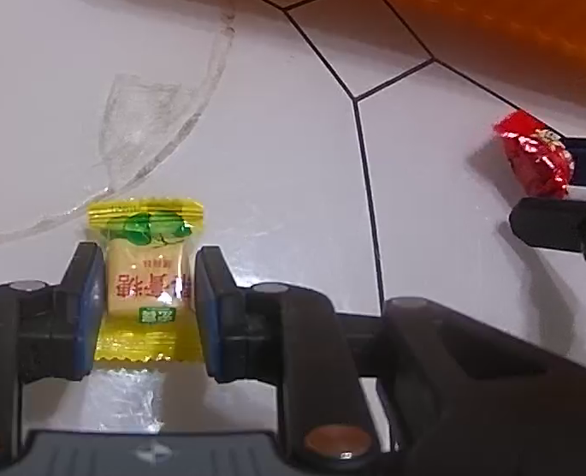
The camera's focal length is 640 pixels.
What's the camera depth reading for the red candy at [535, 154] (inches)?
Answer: About 8.4 inches.
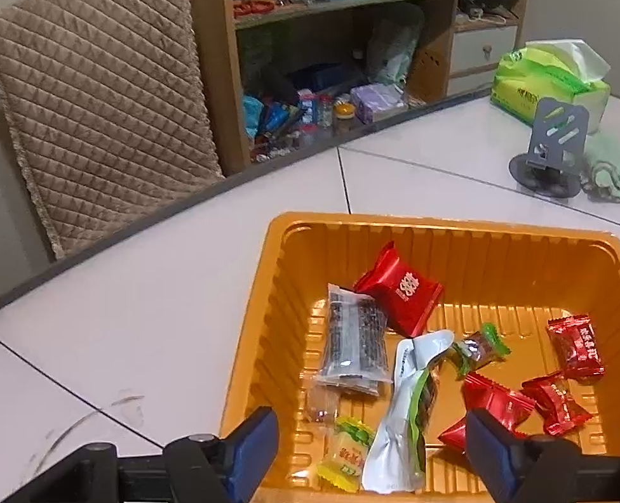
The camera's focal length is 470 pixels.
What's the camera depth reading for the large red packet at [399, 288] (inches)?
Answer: About 12.9 inches.
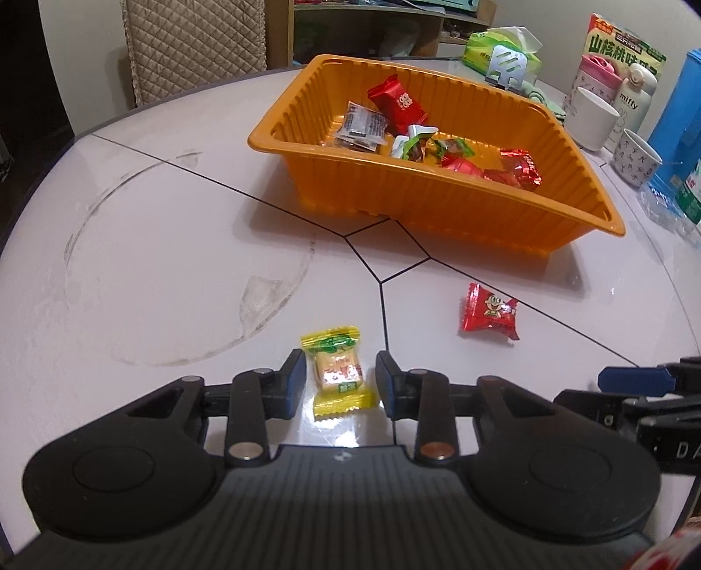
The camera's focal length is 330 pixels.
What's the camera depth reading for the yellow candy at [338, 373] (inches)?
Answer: About 6.3 inches.
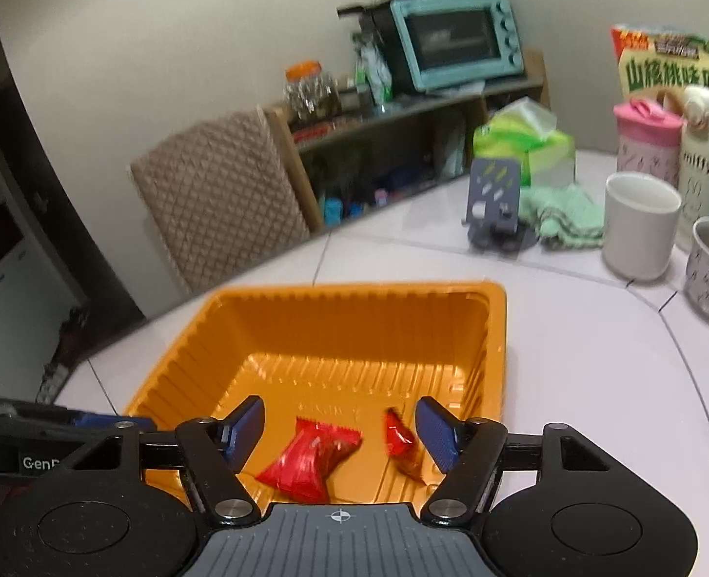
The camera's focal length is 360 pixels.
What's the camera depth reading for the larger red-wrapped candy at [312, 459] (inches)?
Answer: About 8.3 inches.
